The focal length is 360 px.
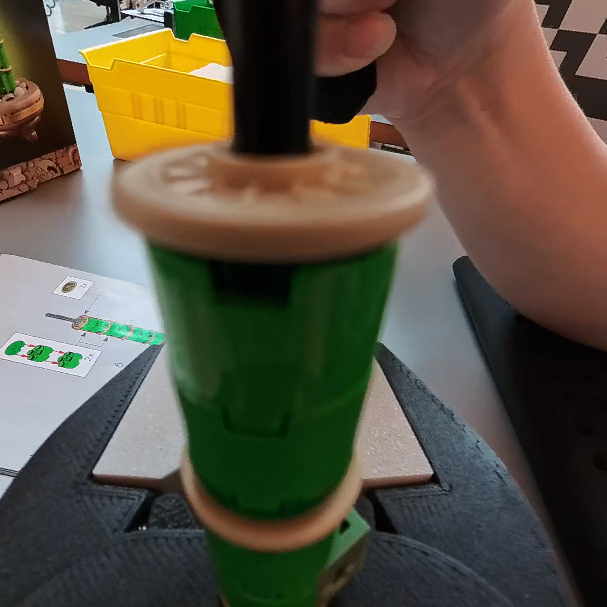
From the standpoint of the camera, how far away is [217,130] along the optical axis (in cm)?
36.0

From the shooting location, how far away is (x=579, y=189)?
198 mm

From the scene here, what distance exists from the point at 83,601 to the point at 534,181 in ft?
0.740

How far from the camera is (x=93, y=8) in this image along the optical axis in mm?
3909

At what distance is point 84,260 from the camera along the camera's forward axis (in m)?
0.266

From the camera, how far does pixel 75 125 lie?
44.6 cm

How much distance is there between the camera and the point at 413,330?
0.947 ft

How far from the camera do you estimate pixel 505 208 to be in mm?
201

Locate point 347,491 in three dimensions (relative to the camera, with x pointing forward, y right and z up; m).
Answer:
(0.049, 0.006, -0.025)

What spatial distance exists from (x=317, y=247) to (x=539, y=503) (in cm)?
6.2

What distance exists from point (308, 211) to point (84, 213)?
0.351 metres

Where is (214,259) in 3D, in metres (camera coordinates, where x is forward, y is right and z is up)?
(0.033, -0.009, 0.004)

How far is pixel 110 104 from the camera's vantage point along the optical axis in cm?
35.3

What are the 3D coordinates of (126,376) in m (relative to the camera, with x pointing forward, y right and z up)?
(0.082, -0.043, -0.017)

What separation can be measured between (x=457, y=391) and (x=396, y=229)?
0.796ft

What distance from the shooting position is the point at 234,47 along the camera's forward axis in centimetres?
3.3

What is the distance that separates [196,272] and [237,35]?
0.022 metres
